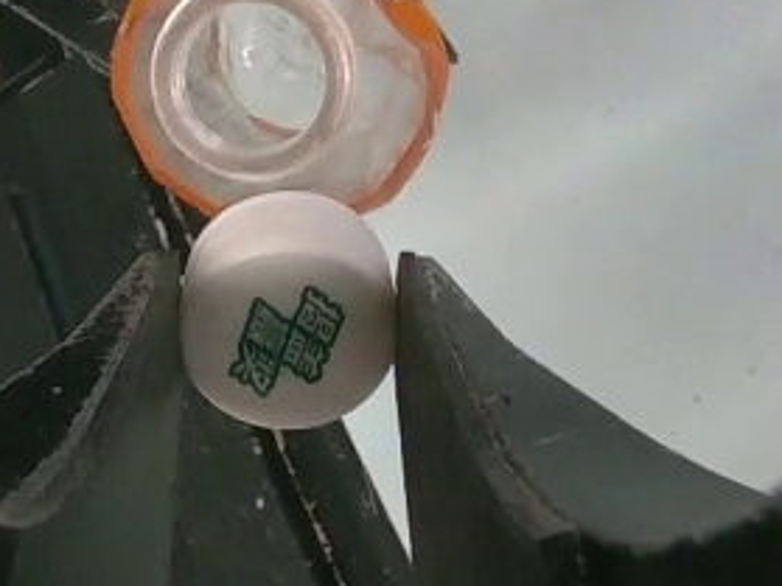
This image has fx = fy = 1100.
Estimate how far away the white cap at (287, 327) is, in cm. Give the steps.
True size ≈ 3.0 cm
Endpoints: (287, 192), (287, 427)
Apparent size = 427 − 192 = 235 px
Depth = focal length × true size ÷ apparent size = 1100 × 3.0 ÷ 235 = 14.0 cm
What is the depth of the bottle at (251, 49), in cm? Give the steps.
True size ≈ 6.0 cm
Endpoints: (113, 52), (443, 46)
Apparent size = √((443 − 113)² + (52 − 46)²) = 330 px
Depth = focal length × true size ÷ apparent size = 1100 × 6.0 ÷ 330 = 20.0 cm
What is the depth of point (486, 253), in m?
0.413
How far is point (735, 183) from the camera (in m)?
0.387
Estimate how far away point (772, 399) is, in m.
0.357
